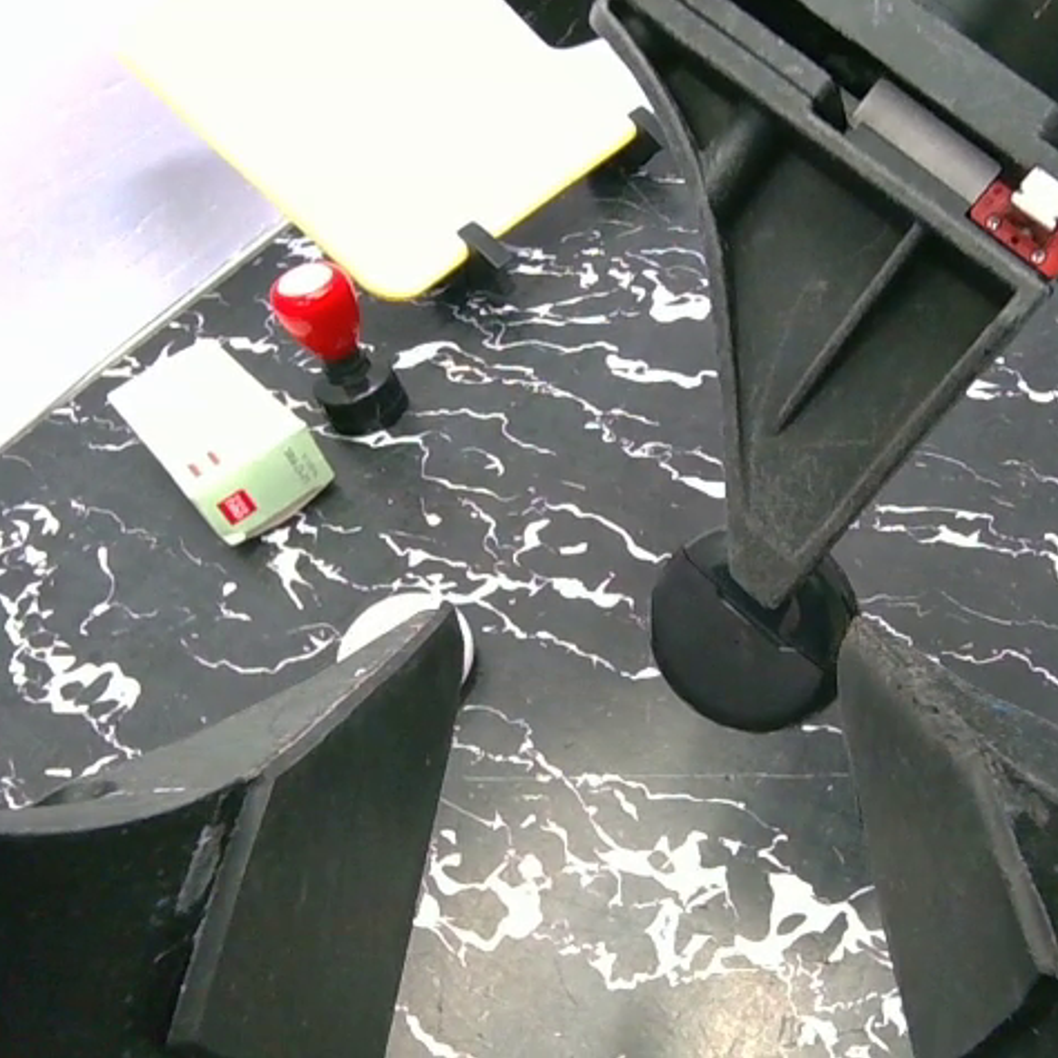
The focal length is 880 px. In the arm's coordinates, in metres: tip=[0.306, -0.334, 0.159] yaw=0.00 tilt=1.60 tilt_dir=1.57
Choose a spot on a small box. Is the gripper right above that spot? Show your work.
Small box: at (248, 463)
Going straight down, the gripper lands at: (709, 925)
Gap right in the image: about -0.185 m
Gap up in the image: about 0.178 m
Image right, in the arm's axes = (cos(yaw), sin(yaw)) = (cos(0.00), sin(0.00)) = (1.000, 0.000)
Image up, in the arm's axes = (-sin(yaw), cos(yaw)) = (0.000, 1.000)
Move = gap right * image right + gap up * image up = -0.185 * (1.000, 0.000) + 0.178 * (0.000, 1.000) = (-0.185, 0.178) m
Goal = tip + move = (0.306, -0.334) + (-0.185, 0.178) = (0.121, -0.156) m
Distance to move = sqrt((-0.185)^2 + 0.178^2) = 0.257 m
Lined up (within 0.02 m)? 0.257 >= 0.02, so no
